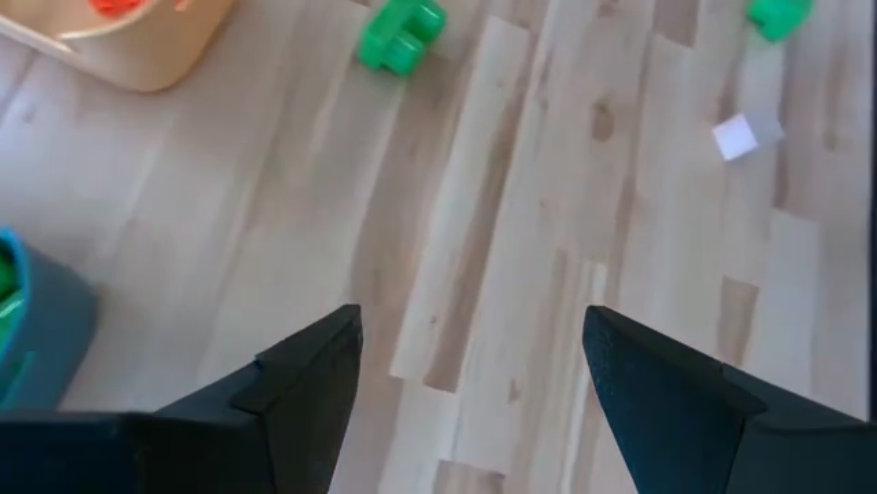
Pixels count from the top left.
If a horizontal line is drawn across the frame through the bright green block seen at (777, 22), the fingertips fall below it.
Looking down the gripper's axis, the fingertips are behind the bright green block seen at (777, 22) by 32.7 cm.
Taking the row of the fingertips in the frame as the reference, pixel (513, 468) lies below it.
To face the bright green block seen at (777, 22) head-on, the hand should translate 27.8 cm right and 11.2 cm up.
